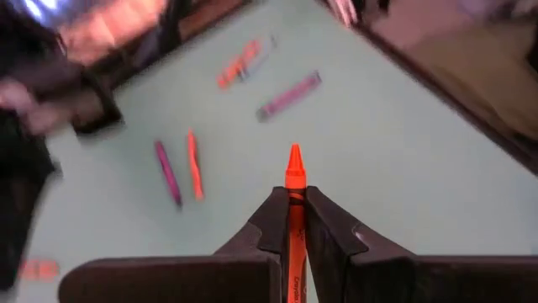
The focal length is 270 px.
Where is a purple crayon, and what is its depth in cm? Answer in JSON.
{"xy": [294, 95], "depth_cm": 37.6}
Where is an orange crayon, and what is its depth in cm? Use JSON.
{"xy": [195, 169], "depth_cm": 33.8}
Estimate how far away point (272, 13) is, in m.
0.45
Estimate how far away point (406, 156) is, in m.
0.32
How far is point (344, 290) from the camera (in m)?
0.06
